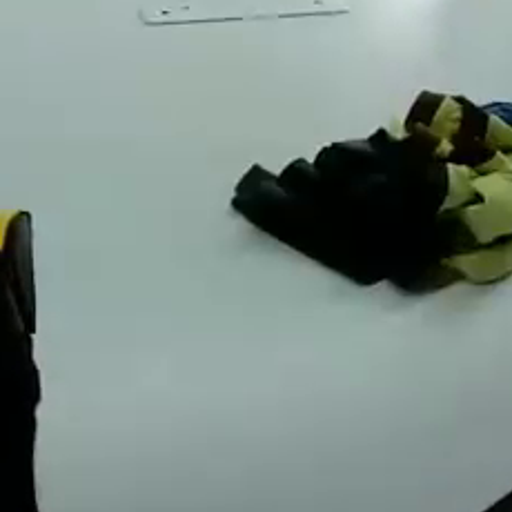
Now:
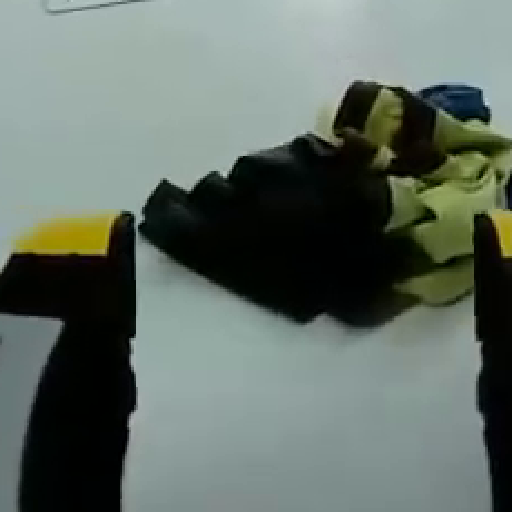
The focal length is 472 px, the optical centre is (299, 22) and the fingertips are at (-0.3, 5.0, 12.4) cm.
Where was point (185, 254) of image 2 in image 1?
[272, 225]
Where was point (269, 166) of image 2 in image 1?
[351, 152]
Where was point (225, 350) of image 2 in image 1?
[298, 305]
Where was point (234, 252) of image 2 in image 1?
[313, 224]
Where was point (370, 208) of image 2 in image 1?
[431, 189]
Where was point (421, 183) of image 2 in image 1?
[474, 172]
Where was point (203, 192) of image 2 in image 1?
[291, 174]
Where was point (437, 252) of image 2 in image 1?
[481, 234]
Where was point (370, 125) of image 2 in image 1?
[435, 124]
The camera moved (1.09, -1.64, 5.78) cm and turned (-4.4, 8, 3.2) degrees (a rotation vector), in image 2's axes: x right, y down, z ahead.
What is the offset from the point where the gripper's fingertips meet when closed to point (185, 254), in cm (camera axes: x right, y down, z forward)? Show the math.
In image 1: (272, 225)
Lens distortion: too large to triangulate
Depth by eye ≈ 24.1 cm
Right of the camera ≈ -6.5 cm
Down from the camera ≈ 13.3 cm
From the fingertips = (right, down, depth) − fingertips = (-6.5, 13.3, 24.1) − (-0.3, 5.0, 12.4) = (-6.2, 8.3, 11.7) cm
Between the fingers? no
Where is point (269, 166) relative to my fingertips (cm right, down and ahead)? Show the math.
In image 1: (351, 152)
Lens distortion: small
Corrected for the turn = (351, 152) rotated by (4.4, -8, -3.2) degrees = (291, 112)
Shift in y = 112 − 166 = -54 px
Pixels from centre = 112 − 22 = 90 px
Depth = (focal length × move down − pixels from centre × move ahead) / shift = (472 × (-1.64) − 90 × 5.78) / (-54) = (-774.08 − 520.2) / (-54) = -1294.28 / (-54) = 24.0 cm
Right of the camera ≈ -1.6 cm
Down from the camera ≈ 7.5 cm
From the fingertips = (right, down, depth) − fingertips = (-1.6, 7.5, 24.0) − (-0.3, 5.0, 12.4) = (-1.3, 2.5, 11.6) cm
Between the fingers? no
